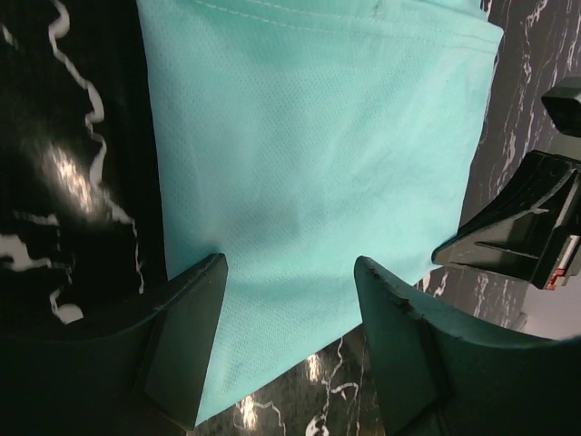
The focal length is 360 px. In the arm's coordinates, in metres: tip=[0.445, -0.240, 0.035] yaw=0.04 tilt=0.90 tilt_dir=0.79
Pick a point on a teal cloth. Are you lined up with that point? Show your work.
Teal cloth: at (318, 123)
Where the gripper would land if lowered straight down: (263, 255)
Error right in the image ≈ 0.029 m
Error up in the image ≈ 0.058 m
Image right, in the arm's axes = (cos(yaw), sin(yaw)) = (cos(0.04), sin(0.04)) = (0.999, 0.040)
Image up, in the arm's axes = (-sin(yaw), cos(yaw)) = (-0.040, 0.999)
Move = error right · image right + error up · image up = 0.029 · (0.999, 0.040) + 0.058 · (-0.040, 0.999) = (0.027, 0.059) m
Goal = tip + move = (0.445, -0.240) + (0.027, 0.059) = (0.472, -0.181) m
Length of the move = √(0.027² + 0.059²) = 0.065 m
Lined up (within 0.02 m)? 0.065 ≥ 0.02, so no
